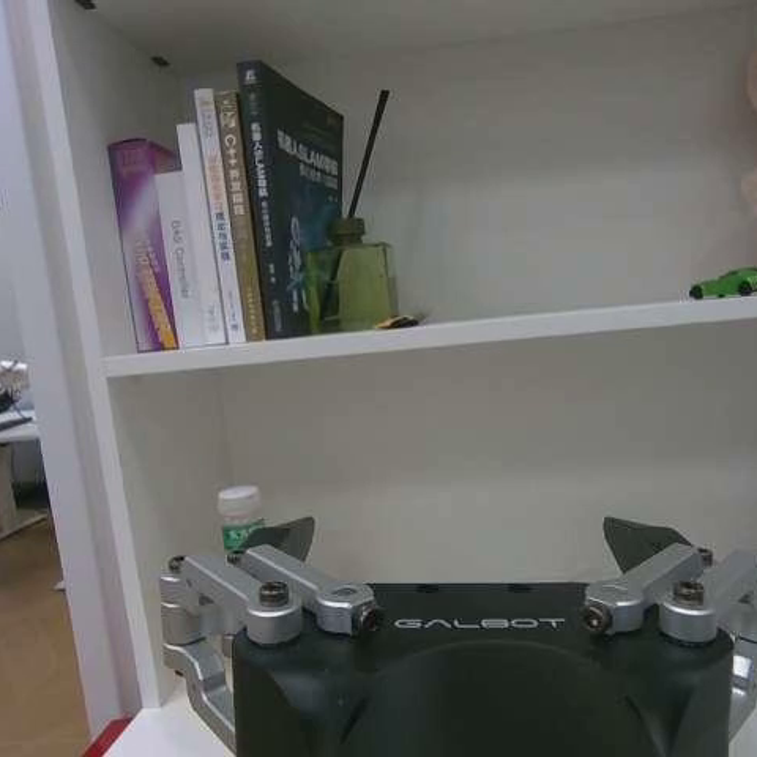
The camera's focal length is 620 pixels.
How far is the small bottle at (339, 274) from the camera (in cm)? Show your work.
Actual size ~ 9.1 cm
Edges: (307, 277), (392, 270)
Size in the image = sqrt((392 - 307)**2 + (277 - 270)**2) = 85 px
Distance from the camera = focal length * actual size / size in the image = 620 * 9.1 / 85 = 66.4 cm
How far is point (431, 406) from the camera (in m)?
0.79
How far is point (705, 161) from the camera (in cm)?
72.4
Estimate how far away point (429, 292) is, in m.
0.77
